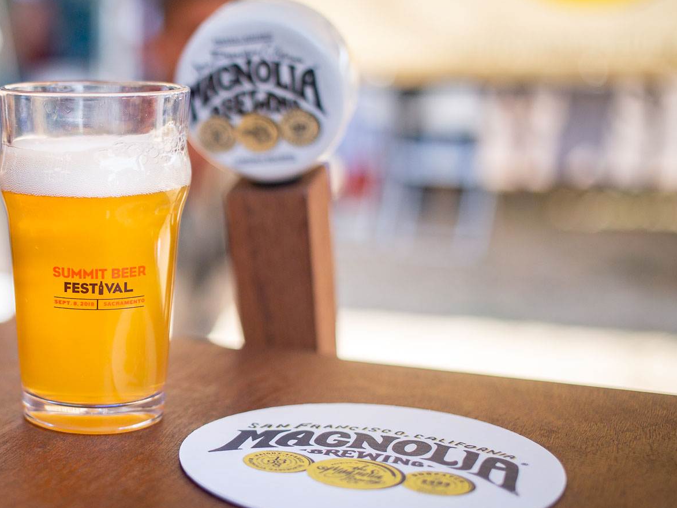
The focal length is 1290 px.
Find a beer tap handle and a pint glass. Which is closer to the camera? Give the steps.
Beer tap handle: pixel (283, 261), depth ≈ 49.2 cm
Pint glass: pixel (93, 245), depth ≈ 37.7 cm
Compare the depths: 37.7 < 49.2
Answer: pint glass
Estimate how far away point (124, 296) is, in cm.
38.2
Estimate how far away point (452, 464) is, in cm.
35.8
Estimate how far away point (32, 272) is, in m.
0.387
